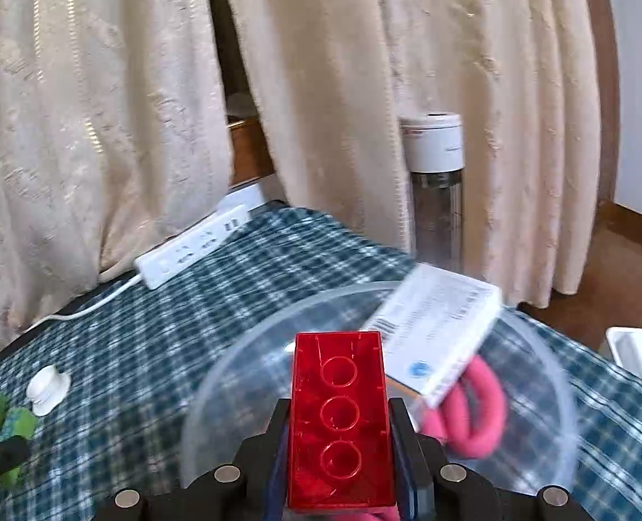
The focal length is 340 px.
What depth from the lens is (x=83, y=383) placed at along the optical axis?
0.289m

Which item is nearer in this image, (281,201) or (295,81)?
(295,81)

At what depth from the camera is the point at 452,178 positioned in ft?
1.909

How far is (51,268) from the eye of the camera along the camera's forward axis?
1.323 feet

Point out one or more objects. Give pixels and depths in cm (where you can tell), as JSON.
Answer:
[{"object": "clear plastic bowl", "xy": [559, 390]}, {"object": "red brick", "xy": [339, 422], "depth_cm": 10.1}]

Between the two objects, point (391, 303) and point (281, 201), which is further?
point (281, 201)

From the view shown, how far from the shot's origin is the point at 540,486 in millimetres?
124

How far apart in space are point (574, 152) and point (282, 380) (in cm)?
122.3

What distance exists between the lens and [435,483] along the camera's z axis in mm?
65

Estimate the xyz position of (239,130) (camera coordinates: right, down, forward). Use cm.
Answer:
(-14.2, -22.8, 55.6)

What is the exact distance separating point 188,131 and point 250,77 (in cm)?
16.7

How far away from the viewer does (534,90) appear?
0.754 m

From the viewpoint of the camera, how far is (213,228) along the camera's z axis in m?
0.486

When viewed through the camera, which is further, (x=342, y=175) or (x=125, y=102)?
(x=342, y=175)

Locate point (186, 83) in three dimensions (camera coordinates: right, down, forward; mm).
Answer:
(-171, -231, 374)

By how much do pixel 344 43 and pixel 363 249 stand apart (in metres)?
0.319

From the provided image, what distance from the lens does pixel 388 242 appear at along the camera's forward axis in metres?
0.595

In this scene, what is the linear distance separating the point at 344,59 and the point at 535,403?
0.492 meters
